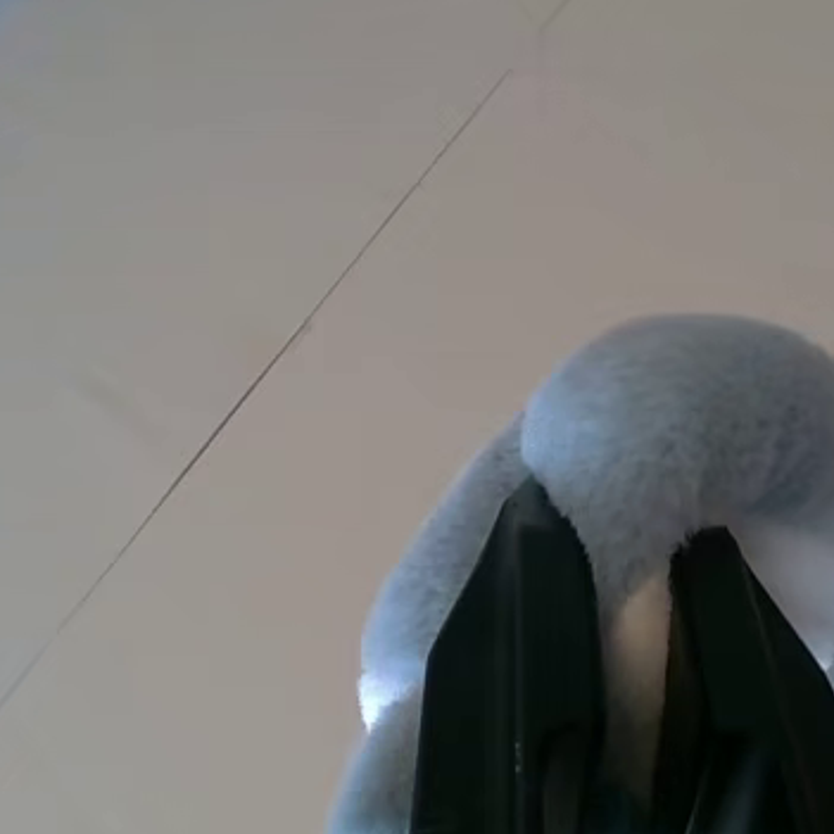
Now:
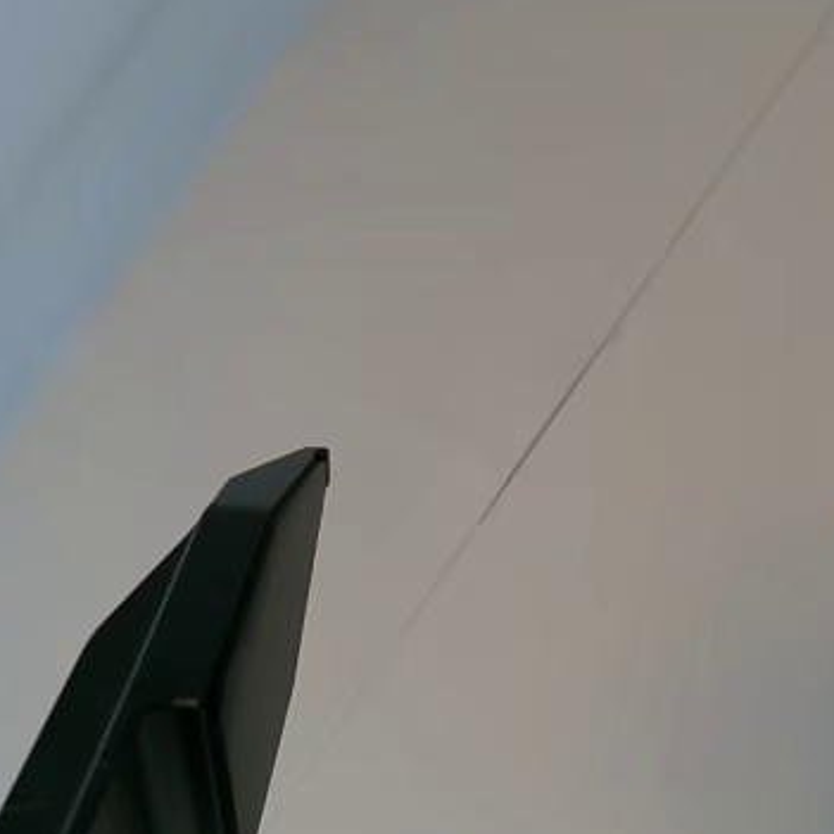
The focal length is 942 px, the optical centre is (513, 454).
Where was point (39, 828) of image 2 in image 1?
on the gripper
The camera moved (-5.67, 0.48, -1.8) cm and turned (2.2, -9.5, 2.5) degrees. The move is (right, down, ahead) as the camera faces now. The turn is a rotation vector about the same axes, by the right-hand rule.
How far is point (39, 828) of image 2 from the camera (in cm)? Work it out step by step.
Same point in image 1: it moves with the camera, so can't triangulate
Depth ≈ 6.6 cm
